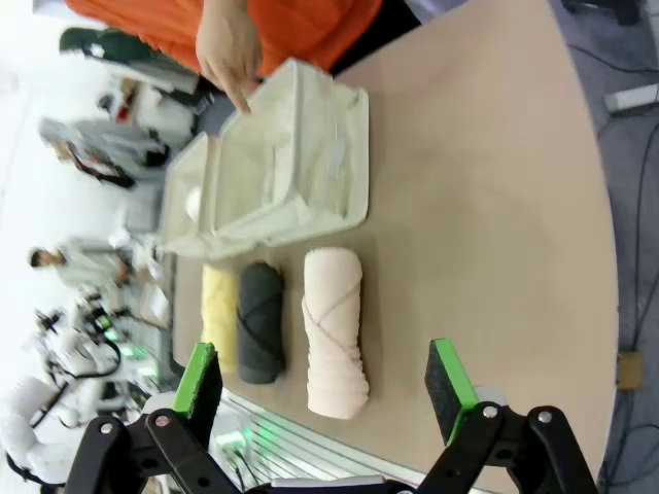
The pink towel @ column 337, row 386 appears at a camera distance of 44cm.
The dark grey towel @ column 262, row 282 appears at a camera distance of 61cm.
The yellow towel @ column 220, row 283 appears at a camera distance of 74cm.
